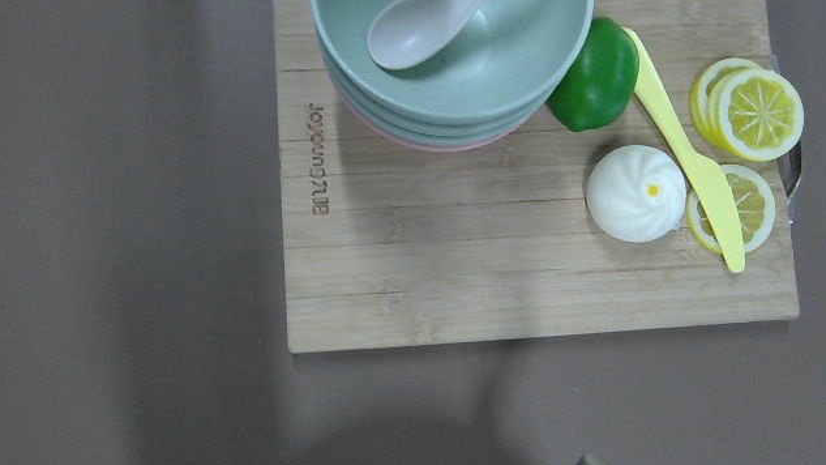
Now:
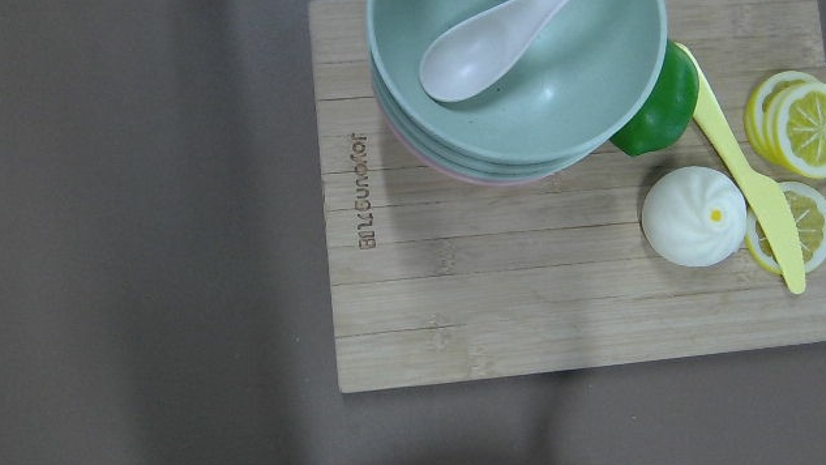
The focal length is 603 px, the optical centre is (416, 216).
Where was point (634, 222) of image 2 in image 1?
[580, 198]
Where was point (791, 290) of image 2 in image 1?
[730, 269]
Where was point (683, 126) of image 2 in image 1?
[623, 103]
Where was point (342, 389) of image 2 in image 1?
[291, 350]
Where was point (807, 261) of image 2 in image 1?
[746, 242]
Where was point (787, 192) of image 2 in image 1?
[729, 174]
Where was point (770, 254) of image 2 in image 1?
[711, 233]
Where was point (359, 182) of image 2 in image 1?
[315, 150]
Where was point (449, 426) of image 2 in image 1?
[394, 389]
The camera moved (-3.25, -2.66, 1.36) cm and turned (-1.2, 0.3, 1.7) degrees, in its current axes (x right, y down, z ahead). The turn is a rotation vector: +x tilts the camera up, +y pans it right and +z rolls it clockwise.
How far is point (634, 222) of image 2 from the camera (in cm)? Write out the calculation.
In image 1: (580, 198)
Lens distortion: small
Corrected for the turn = (580, 198) rotated by (1.2, -0.3, -1.7) degrees = (576, 181)
Parallax in x = 576 - 634 = -58 px
Pixels from centre = 576 - 416 = 160 px
Depth = (focal length · move right - pixels from centre · move ahead) / parallax = (603 · (-3.25) - 160 · 1.36) / (-58) = (-1959.75 - 217.6) / (-58) = -2177.35 / (-58) = 37.5 cm
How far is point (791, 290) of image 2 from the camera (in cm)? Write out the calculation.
In image 1: (730, 269)
Lens distortion: small
Corrected for the turn = (730, 269) rotated by (1.2, -0.3, -1.7) degrees = (727, 247)
Parallax in x = 727 - 791 = -64 px
Pixels from centre = 727 - 416 = 311 px
Depth = (focal length · move right - pixels from centre · move ahead) / parallax = (603 · (-3.25) - 311 · 1.36) / (-64) = (-1959.75 - 422.96) / (-64) = -2382.71 / (-64) = 37.2 cm
